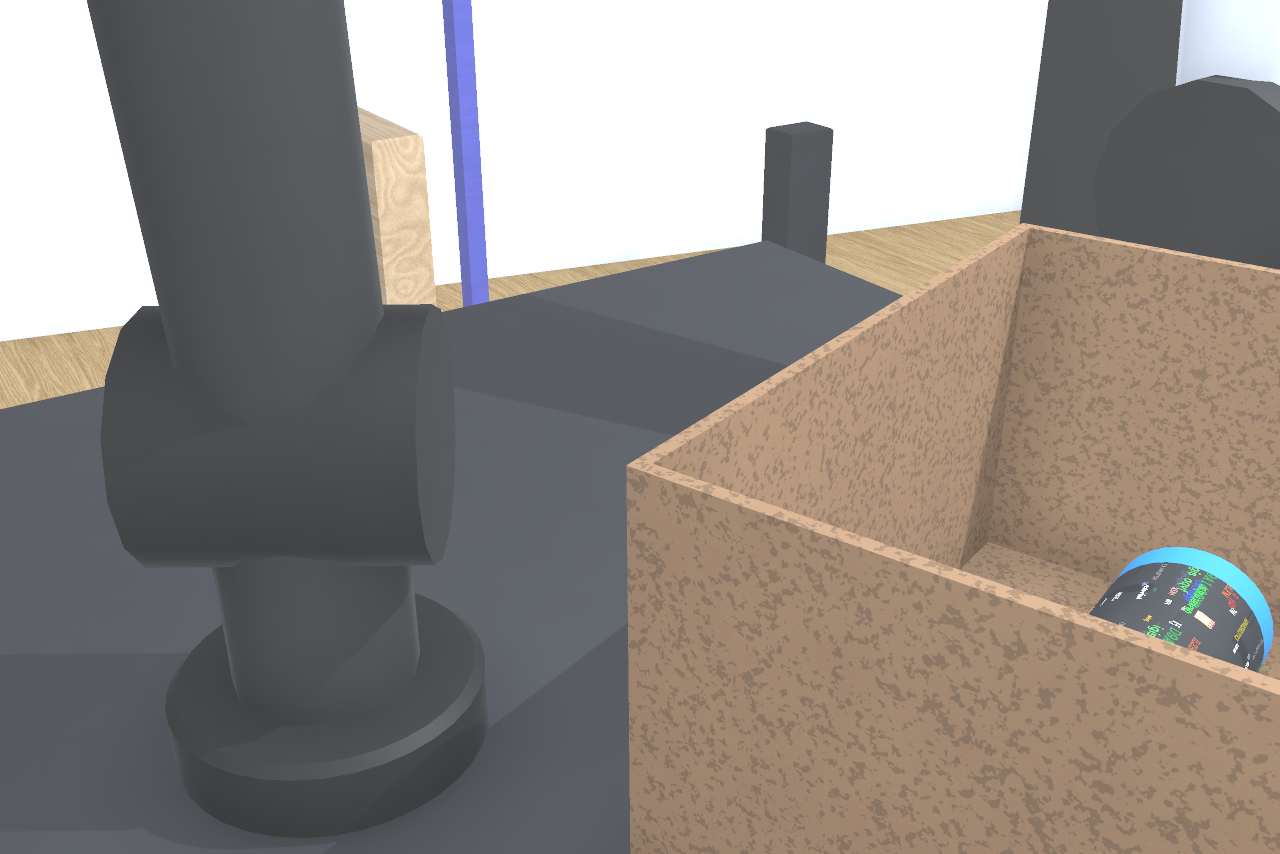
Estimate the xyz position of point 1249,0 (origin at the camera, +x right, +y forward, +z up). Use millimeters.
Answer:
(266, 559, 186)

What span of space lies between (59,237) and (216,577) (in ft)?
8.053

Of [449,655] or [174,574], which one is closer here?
[449,655]

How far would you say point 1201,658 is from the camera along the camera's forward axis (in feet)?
0.957

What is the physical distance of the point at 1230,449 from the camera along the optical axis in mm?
565

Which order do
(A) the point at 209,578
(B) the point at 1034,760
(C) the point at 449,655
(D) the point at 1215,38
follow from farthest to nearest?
(A) the point at 209,578, (D) the point at 1215,38, (C) the point at 449,655, (B) the point at 1034,760

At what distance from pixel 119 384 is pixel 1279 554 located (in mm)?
484

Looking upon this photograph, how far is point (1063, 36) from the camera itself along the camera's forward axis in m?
1.219

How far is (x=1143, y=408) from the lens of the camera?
1.912 ft

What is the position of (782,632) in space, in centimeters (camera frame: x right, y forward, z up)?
(4.0, 36.3, -5.8)

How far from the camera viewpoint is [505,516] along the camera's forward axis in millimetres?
690

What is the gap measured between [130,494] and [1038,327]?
402 millimetres

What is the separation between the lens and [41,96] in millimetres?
2532

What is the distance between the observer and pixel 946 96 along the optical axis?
3286mm

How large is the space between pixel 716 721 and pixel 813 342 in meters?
0.547

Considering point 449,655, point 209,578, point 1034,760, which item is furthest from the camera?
point 209,578

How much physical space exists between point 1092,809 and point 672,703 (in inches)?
5.21

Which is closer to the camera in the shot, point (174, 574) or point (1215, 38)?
point (1215, 38)

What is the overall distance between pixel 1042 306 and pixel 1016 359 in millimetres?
30

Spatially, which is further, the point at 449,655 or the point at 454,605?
the point at 454,605

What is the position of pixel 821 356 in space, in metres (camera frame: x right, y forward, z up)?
(0.064, 0.451, 0.025)

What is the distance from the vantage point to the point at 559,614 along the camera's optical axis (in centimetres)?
60.7

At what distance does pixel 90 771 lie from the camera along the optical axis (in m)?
0.510
